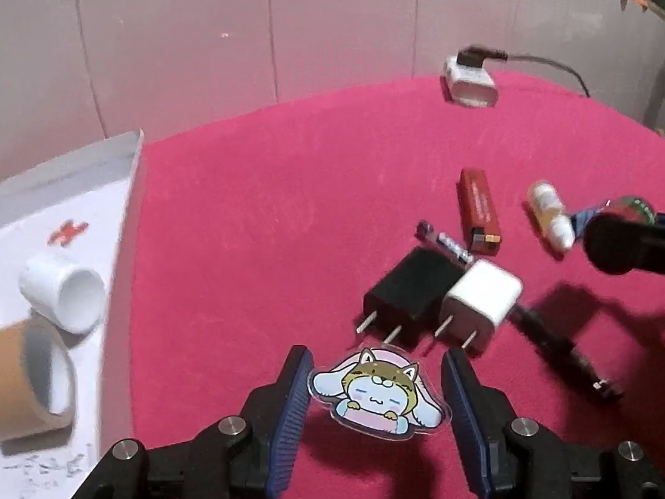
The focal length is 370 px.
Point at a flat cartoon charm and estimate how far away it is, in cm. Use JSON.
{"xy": [375, 393], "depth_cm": 10.5}
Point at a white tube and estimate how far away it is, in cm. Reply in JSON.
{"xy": [64, 298], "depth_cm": 13.0}
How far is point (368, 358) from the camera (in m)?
0.110
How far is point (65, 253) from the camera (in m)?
0.192
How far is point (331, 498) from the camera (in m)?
0.112
